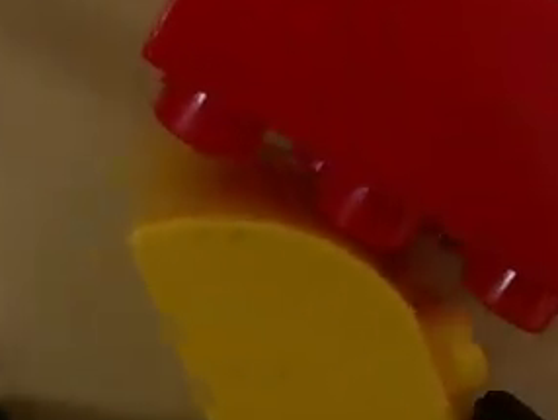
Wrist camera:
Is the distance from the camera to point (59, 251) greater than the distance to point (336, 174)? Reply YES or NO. YES
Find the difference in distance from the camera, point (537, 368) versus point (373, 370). ~1.2 inches
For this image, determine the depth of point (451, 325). ~3.0 inches
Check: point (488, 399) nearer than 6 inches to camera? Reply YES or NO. YES
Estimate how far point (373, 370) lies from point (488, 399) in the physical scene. ~1.0 inches
